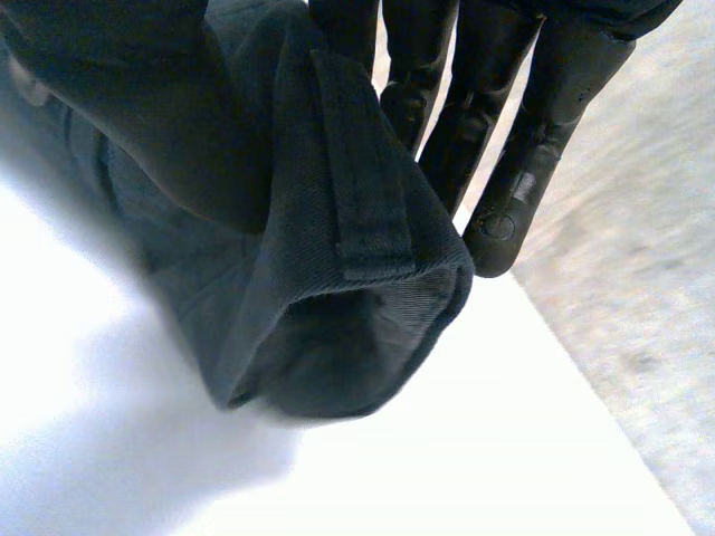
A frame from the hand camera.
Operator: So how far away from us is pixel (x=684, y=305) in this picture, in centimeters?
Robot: 49.7 centimeters
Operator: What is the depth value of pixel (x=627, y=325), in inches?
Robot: 20.8 inches
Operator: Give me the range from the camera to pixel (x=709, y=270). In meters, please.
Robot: 0.487 meters
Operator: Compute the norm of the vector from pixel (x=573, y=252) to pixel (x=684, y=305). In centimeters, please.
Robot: 13.2 centimeters
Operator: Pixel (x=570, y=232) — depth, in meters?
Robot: 0.577 meters
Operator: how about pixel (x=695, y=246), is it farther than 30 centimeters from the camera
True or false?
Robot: true
